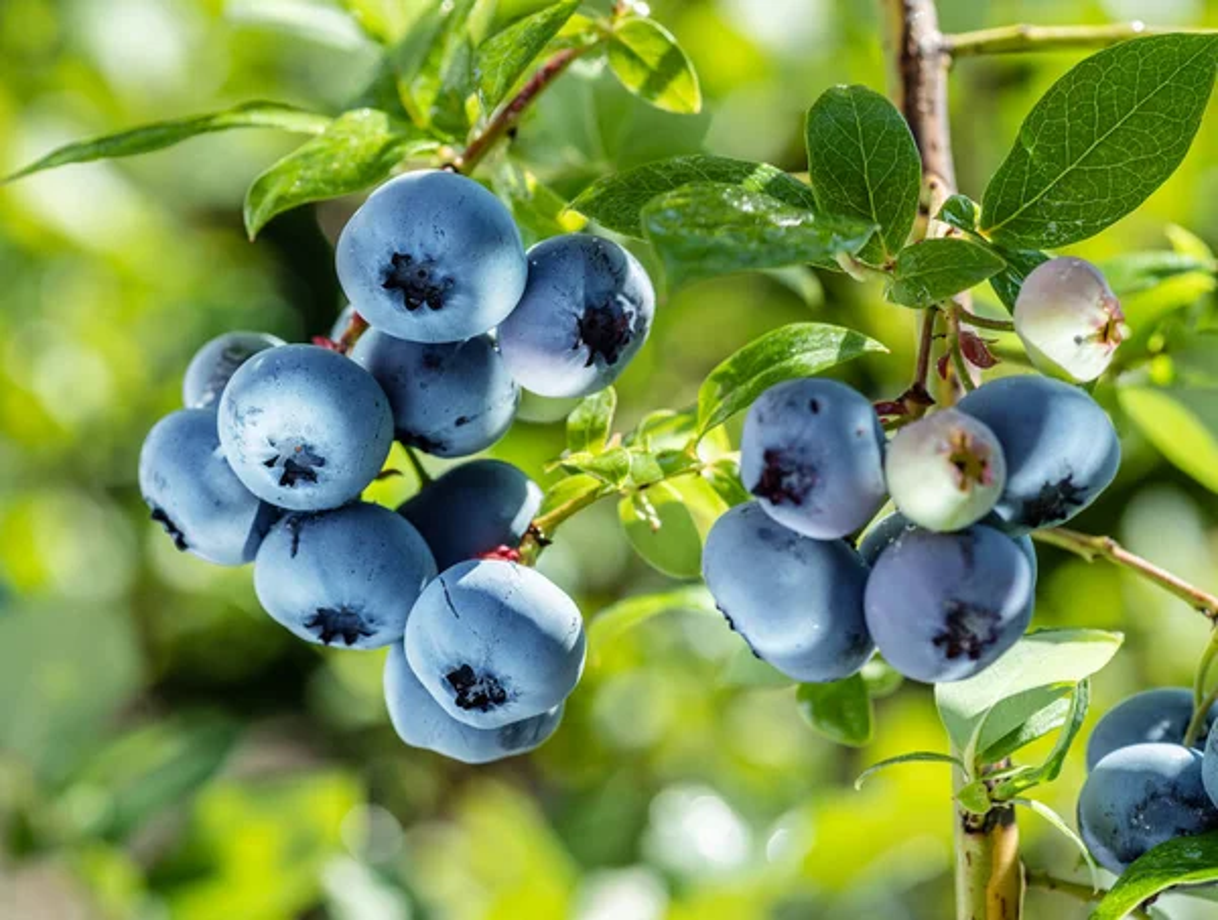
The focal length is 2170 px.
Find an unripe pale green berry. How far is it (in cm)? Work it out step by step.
Location: (1068, 319)
Opposite edges: (1052, 258), (1087, 380)
Span in the image = sqrt((1087 - 1052)^2 + (380 - 258)^2) = 127 px
Actual span: about 1.0 cm
Distance from the camera = focal length * actual span / span in the image = 2170 * 1.0 / 127 = 17.1 cm
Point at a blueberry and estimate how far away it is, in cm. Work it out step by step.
Location: (433, 258)
Opposite edges: (337, 246), (526, 269)
Span in the image = sqrt((526 - 337)^2 + (269 - 246)^2) = 190 px
Actual span: about 1.7 cm
Distance from the camera = focal length * actual span / span in the image = 2170 * 1.7 / 190 = 19.4 cm
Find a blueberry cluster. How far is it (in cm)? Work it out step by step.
Location: (425, 399)
Opposite edges: (404, 740), (453, 175)
Span in the image = sqrt((453 - 404)^2 + (740 - 175)^2) = 567 px
Actual span: about 5.2 cm
Distance from the camera = focal length * actual span / span in the image = 2170 * 5.2 / 567 = 19.9 cm
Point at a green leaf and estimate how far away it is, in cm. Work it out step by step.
Location: (674, 175)
Opposite edges: (571, 204), (810, 189)
Span in the image = sqrt((810 - 571)^2 + (204 - 189)^2) = 239 px
Actual span: about 2.0 cm
Distance from the camera = focal length * actual span / span in the image = 2170 * 2.0 / 239 = 18.2 cm
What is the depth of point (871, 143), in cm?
18.3
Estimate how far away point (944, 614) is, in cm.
17.1
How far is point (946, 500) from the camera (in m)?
0.17
